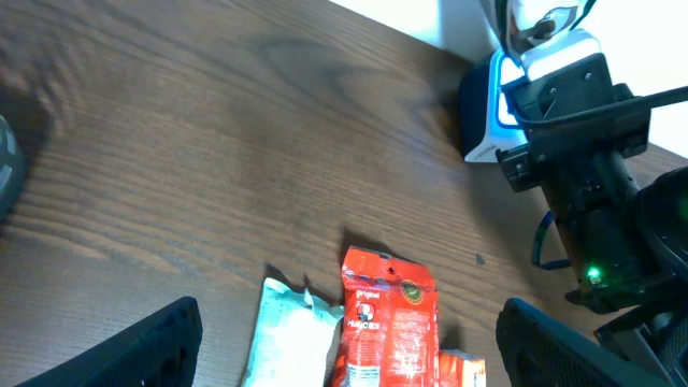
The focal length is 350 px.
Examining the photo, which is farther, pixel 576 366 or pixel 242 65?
pixel 242 65

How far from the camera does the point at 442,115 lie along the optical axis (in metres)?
0.452

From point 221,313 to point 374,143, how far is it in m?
0.243

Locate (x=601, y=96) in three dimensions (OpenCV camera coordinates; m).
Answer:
(0.165, -0.063, 0.224)

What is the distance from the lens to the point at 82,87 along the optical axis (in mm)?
321

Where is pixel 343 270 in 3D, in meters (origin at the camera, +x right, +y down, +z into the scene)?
(-0.002, 0.074, 0.342)

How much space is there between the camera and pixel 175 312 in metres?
0.088

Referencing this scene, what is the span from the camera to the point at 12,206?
11.29 inches

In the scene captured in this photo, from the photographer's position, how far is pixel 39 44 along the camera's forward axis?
31.7cm

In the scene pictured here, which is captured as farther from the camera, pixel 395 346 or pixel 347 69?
pixel 347 69

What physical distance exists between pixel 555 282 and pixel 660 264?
11.27 inches

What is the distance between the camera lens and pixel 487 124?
15.57 inches

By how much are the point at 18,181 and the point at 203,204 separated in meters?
0.143

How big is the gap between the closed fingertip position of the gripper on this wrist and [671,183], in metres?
0.211

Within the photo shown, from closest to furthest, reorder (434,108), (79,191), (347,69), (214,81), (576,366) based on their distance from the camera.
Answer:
1. (576,366)
2. (79,191)
3. (214,81)
4. (347,69)
5. (434,108)

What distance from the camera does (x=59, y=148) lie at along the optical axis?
306 millimetres

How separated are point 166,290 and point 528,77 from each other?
335mm

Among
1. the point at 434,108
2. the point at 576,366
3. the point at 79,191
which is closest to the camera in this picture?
the point at 576,366

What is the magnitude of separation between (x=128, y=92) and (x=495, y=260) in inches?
17.61

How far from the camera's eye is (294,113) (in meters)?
0.385

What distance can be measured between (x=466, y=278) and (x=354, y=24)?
34.2cm

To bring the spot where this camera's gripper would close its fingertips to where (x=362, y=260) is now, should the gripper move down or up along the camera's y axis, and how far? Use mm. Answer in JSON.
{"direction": "down", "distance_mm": 32}

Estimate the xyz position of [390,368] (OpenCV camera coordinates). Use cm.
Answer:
(4.3, 16.5, 33.1)

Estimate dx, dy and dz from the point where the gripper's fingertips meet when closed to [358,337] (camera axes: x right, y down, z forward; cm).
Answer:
(1.3, 9.8, 22.7)

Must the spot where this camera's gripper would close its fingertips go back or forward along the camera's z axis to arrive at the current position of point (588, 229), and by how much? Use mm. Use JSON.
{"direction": "forward", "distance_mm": 139}

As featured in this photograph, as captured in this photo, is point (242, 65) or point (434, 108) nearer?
point (242, 65)

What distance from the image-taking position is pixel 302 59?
1.319 feet
